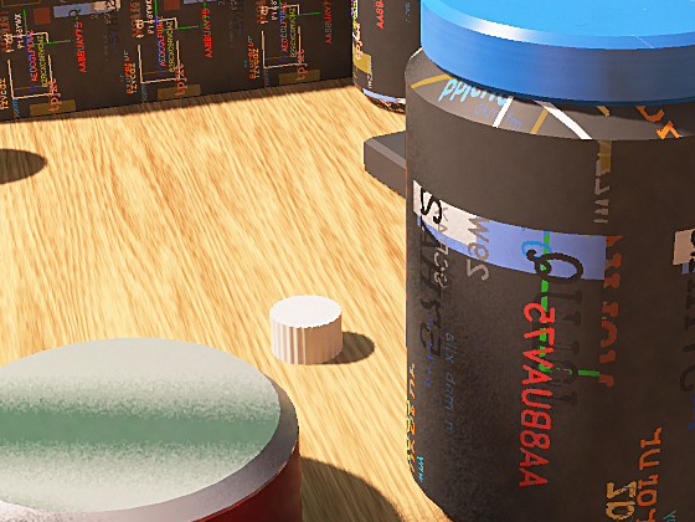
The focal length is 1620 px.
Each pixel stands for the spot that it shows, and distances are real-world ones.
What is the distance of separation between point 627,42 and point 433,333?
85mm

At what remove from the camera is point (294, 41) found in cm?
67.7

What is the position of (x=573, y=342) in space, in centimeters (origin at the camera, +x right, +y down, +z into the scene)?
(4.9, 1.7, 34.5)

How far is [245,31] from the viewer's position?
66.8 centimetres

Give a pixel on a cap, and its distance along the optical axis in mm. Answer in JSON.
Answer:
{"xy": [305, 329], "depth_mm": 458}

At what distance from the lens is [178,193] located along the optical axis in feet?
1.902

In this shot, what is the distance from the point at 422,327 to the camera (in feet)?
1.224

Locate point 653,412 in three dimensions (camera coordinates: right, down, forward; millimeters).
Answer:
(67, 33, 352)

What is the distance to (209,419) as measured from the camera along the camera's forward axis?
0.368 m

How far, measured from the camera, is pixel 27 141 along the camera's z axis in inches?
24.79

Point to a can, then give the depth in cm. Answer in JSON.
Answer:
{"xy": [116, 457], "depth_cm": 35.4}

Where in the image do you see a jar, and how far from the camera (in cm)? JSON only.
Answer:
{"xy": [592, 241], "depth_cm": 33.4}

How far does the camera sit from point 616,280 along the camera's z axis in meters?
0.338

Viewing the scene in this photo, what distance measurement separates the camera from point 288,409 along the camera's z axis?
1.232 feet
